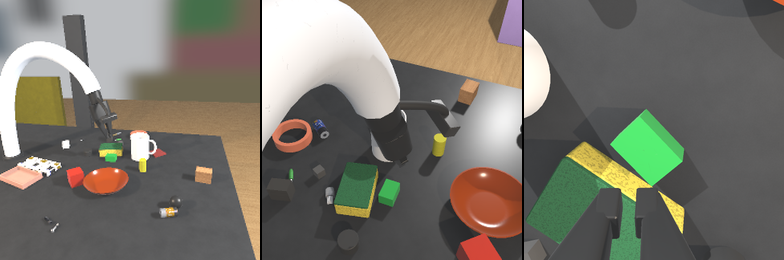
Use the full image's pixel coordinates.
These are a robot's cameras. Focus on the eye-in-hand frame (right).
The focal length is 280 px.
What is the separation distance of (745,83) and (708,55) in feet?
0.114

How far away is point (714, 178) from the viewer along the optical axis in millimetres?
233

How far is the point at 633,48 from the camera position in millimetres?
213

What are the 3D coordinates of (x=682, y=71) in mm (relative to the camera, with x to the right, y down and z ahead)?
(22, -45, 212)

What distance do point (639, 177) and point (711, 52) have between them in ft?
0.392

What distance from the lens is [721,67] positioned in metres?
0.207

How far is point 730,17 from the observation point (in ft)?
0.646

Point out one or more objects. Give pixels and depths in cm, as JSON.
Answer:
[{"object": "sponge", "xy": [581, 189], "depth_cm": 20.8}, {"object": "block", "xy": [648, 148], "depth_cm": 20.6}]

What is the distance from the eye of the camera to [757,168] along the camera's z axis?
0.226 metres

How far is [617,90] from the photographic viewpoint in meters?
0.224

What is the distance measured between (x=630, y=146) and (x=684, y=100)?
5.5 centimetres

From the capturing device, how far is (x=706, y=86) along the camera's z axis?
0.698ft

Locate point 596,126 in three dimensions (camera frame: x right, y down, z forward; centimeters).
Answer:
(-4.8, -0.3, 23.6)

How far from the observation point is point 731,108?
8.46 inches
